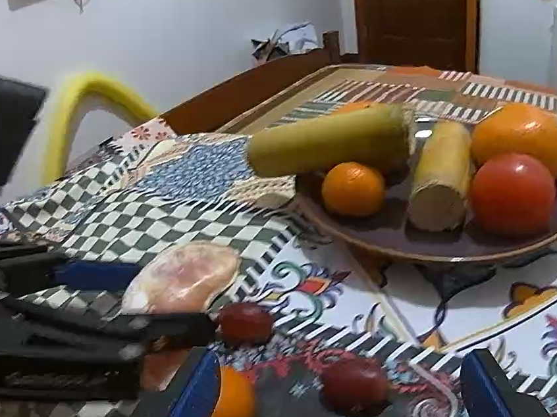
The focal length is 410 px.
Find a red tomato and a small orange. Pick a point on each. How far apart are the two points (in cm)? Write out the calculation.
Red tomato: pixel (512, 191), depth ~ 20.1 cm
Small orange: pixel (355, 187), depth ~ 22.9 cm
Difference across the image ~ 8.3 cm
Depth difference = 22.9 - 20.1 = 2.8 cm
Straight-line distance = sqrt(difference across the image**2 + depth difference**2) = sqrt(8.3**2 + 2.8**2) = 8.8 cm
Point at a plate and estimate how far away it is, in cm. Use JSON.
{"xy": [388, 232], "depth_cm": 23.9}
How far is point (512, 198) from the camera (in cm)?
20.1
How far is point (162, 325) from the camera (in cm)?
16.1
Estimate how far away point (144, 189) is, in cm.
32.8
